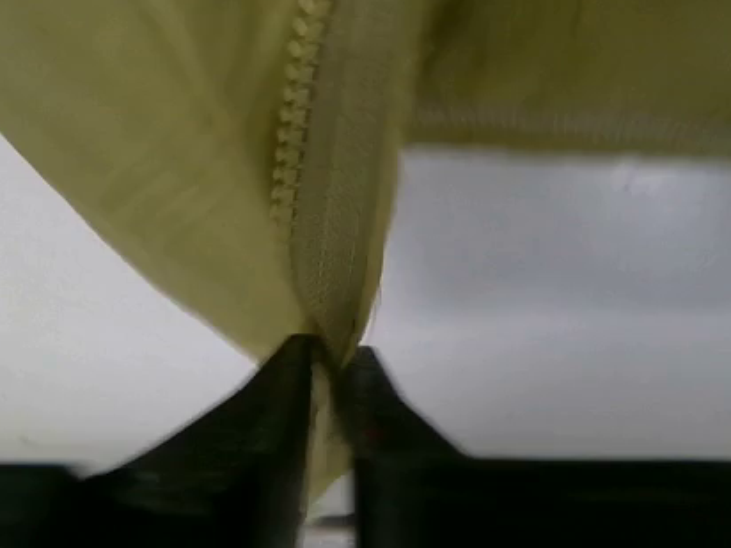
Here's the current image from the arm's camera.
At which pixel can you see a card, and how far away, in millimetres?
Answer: Not in view.
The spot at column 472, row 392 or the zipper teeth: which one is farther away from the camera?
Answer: The spot at column 472, row 392.
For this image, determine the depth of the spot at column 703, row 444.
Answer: 259 mm.
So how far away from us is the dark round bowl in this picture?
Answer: No dark round bowl in view.
